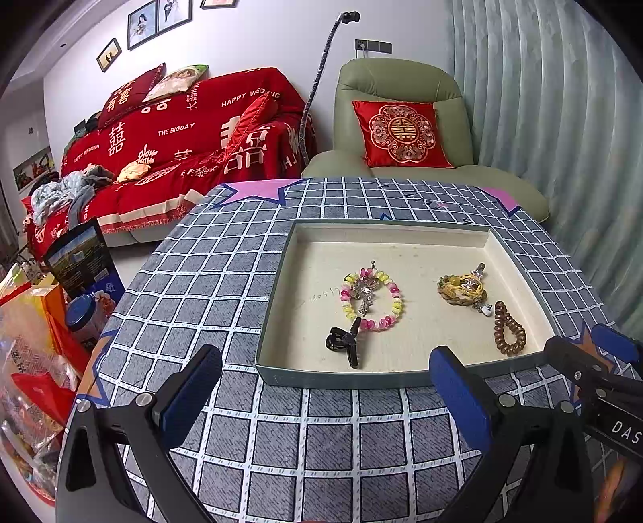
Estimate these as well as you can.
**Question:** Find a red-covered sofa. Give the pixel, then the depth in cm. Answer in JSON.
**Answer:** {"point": [181, 133], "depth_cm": 124}

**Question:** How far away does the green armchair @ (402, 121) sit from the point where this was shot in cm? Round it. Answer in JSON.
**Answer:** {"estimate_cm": 93}

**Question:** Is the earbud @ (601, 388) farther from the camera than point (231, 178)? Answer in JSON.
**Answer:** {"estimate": null}

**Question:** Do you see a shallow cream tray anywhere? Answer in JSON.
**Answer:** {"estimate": true}

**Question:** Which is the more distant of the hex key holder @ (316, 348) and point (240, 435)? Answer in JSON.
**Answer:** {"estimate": null}

